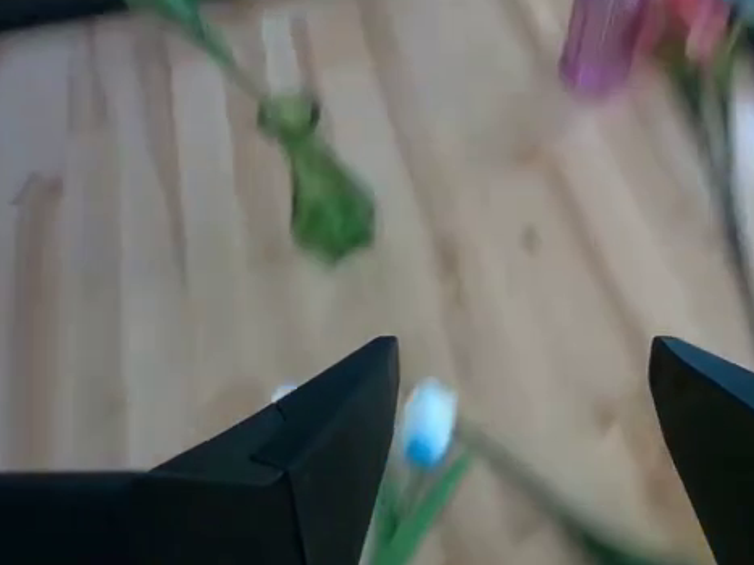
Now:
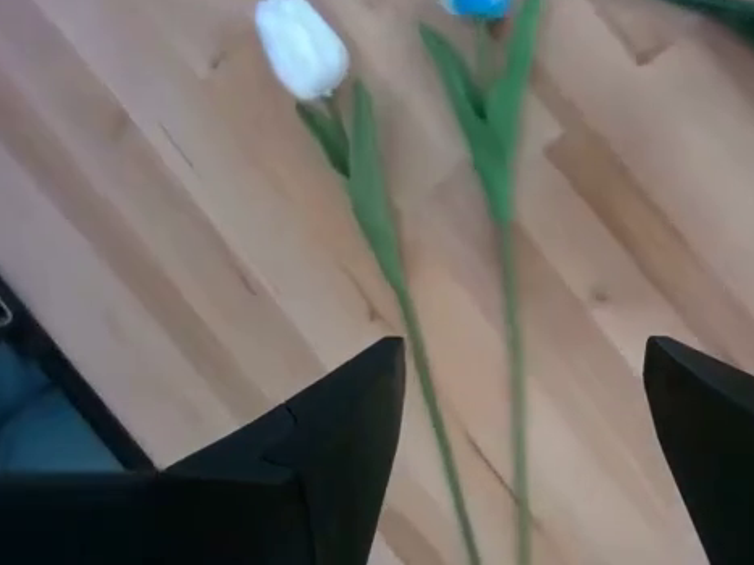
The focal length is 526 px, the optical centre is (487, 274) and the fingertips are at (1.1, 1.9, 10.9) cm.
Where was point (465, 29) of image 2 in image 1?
[407, 470]
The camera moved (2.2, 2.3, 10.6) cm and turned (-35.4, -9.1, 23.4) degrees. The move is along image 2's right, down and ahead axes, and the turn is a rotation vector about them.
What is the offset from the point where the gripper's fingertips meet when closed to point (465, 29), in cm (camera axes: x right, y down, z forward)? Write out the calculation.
Same point in image 1: (407, 470)
Lens distortion: small
Without the rotation = (407, 470) rotated by (35.4, 9.1, -23.4) degrees = (508, 139)
Parallax in y = 139 - 29 = 110 px
Pixels from centre = 139 - 274 = -135 px
Depth = (focal length · move down - pixels from centre · move ahead) / parallax = (526 · 2.3 - (-135) · 10.6) / 110 = (1209.8 - (-1431)) / 110 = 2640.8 / 110 = 24.0 cm
Right of the camera = (x - centre x) · depth / focal length = (465 - 487) · 24.0 / 526 = -1.0 cm
Down from the camera = (y - centre y) · depth / focal length = (29 - 274) · 24.0 / 526 = -11.2 cm
Offset = (right, down, depth) - fingertips = (-1.0, -11.2, 24.0) - (1.1, 1.9, 10.9) = (-2.1, -13.1, 13.1) cm
Would the fingertips close on that exact spot? no
